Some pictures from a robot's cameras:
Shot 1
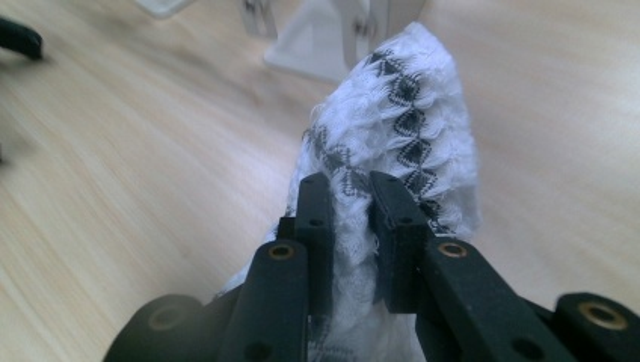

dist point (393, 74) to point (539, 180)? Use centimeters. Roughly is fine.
11 centimeters
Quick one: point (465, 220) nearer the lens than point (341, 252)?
no
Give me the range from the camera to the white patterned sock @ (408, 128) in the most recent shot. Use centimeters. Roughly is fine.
10 centimeters
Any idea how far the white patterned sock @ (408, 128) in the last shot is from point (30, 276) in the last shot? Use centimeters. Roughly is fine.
19 centimeters
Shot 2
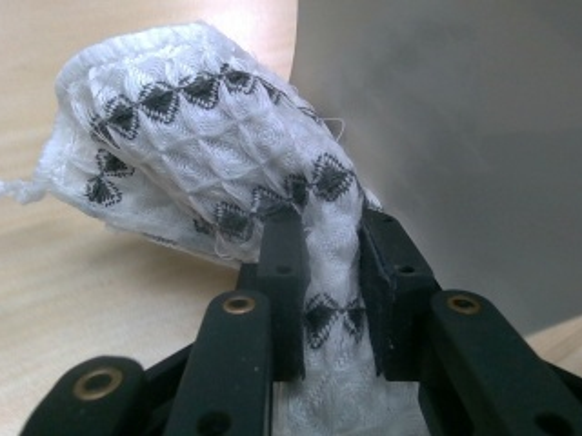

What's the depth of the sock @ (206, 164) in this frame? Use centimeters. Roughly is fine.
9 centimeters
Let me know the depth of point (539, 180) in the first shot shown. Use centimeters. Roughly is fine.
16 centimeters
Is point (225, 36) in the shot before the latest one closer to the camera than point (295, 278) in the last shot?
no
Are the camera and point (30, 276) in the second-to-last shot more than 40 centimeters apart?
no
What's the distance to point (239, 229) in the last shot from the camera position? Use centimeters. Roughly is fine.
10 centimeters
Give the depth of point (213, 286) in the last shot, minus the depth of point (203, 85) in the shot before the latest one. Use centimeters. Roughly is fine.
-6 centimeters
